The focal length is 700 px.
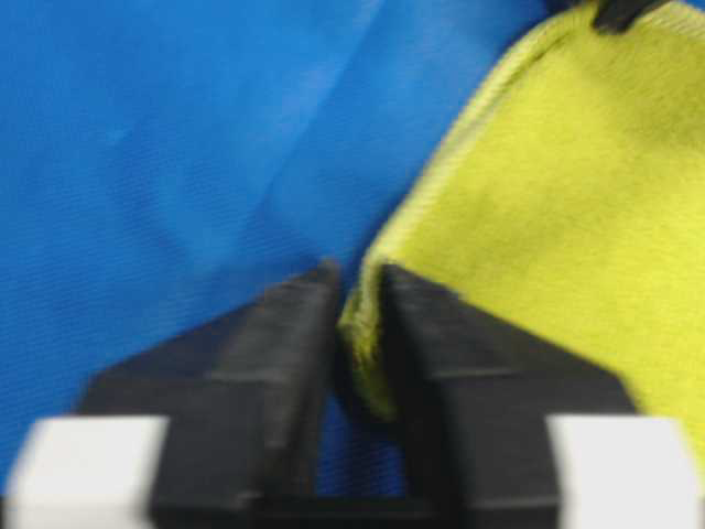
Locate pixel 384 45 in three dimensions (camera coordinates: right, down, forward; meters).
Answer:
(0.013, -0.060, 0.197)

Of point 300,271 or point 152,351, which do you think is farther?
point 300,271

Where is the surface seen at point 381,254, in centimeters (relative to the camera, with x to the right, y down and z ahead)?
(1.0, -0.1, 16.8)

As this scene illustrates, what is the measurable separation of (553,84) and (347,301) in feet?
0.279

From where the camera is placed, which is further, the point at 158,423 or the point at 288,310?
the point at 288,310

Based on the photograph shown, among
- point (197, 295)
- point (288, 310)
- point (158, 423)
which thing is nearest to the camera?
point (158, 423)

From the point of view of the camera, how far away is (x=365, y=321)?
157 mm

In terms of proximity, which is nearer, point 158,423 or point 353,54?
point 158,423

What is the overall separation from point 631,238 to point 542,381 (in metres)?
0.097

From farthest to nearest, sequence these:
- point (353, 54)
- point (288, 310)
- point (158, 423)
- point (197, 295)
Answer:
point (353, 54), point (197, 295), point (288, 310), point (158, 423)

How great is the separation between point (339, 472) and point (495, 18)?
134 millimetres

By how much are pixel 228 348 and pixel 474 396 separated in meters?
0.038

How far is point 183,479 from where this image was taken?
0.086m

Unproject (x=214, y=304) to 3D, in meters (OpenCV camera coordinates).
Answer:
(-0.030, 0.011, 0.166)

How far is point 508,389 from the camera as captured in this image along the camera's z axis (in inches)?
3.55

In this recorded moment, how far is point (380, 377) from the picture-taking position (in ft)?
0.509

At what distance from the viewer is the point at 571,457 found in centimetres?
8.7

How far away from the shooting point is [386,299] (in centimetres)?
15.2

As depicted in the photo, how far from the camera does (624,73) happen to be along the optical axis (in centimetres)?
19.2

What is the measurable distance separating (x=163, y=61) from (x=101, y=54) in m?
0.017

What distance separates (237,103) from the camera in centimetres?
18.7

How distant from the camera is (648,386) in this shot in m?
0.160

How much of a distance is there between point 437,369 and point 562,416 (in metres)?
0.019
